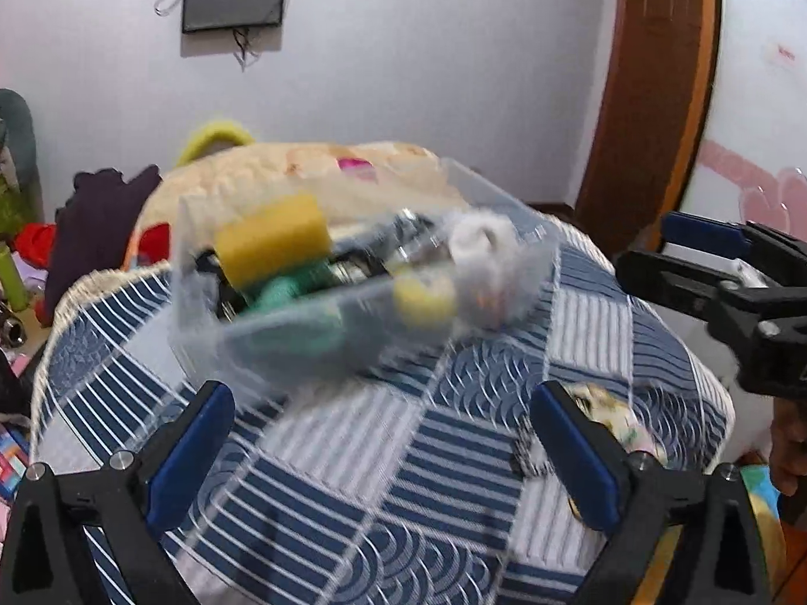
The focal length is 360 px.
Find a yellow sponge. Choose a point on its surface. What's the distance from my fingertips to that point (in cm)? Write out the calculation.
Where the fingertips would meet: pixel (382, 376), depth: about 13.1 cm
Yellow sponge: pixel (286, 232), depth: about 18.9 cm
Ahead = object depth - fingertip depth = 18.9 - 13.1 = 5.8 cm
Right of the fingertips: about -5.2 cm
Down from the fingertips: about -6.2 cm
Straight-line distance = sqrt(ahead^2 + right^2 + down^2) = sqrt(5.8^2 + (-5.2)^2 + (-6.2)^2) = 10.0 cm
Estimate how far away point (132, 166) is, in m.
1.208
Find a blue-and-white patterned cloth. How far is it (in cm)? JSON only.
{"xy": [364, 518], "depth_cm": 15.4}
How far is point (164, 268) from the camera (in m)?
0.305
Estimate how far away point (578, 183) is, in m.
2.141
